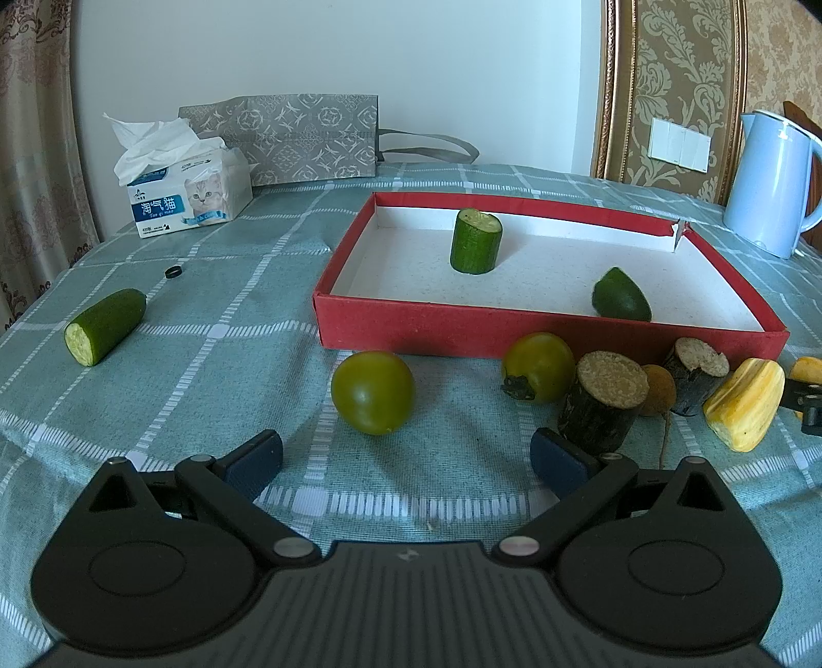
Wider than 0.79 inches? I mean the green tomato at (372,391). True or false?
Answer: true
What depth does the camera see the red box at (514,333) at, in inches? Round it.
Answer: 7
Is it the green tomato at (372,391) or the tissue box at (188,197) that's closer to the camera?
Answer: green tomato
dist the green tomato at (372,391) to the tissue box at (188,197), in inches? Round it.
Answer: 14
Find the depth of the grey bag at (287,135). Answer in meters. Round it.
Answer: 0.44
